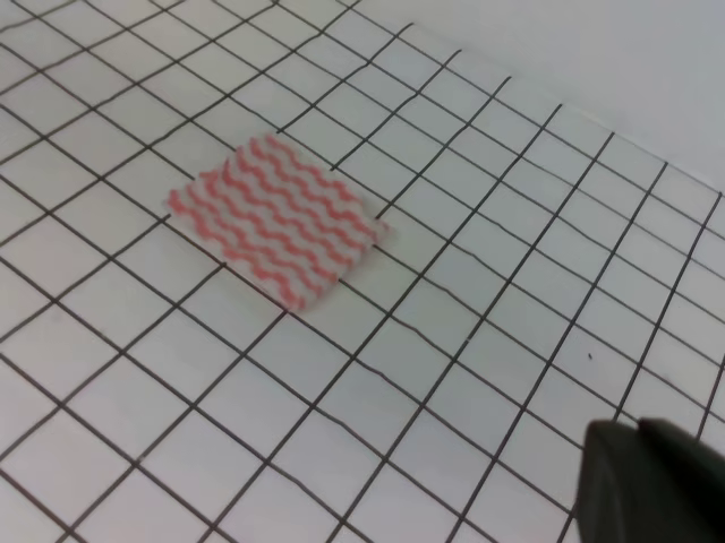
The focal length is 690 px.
Along the camera's viewing axis, the small pink-and-white wavy-striped rectangular cloth located at (278, 218) is 16.5 in out.
Measured from the camera, the point at (228, 48) is 19.9 in away.
From the lens, the point at (50, 141) is about 16.5 in away.
